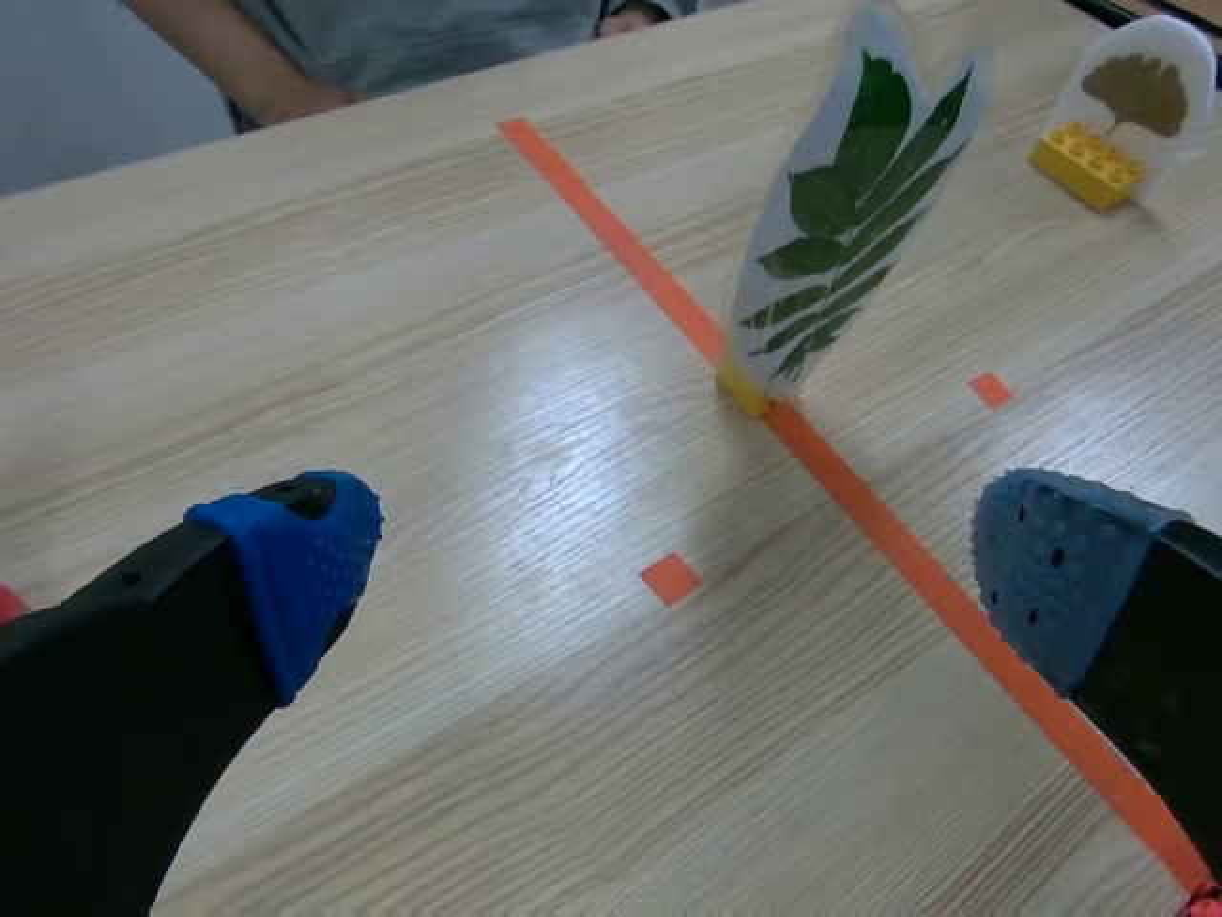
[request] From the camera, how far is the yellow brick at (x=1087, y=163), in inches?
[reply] 18.9 in
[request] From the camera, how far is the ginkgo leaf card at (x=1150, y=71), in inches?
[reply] 17.6 in
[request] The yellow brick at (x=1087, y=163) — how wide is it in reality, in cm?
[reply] 4.0 cm
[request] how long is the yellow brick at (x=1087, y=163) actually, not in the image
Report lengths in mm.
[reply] 67 mm
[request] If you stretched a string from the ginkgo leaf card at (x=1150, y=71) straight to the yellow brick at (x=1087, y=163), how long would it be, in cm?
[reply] 5.5 cm
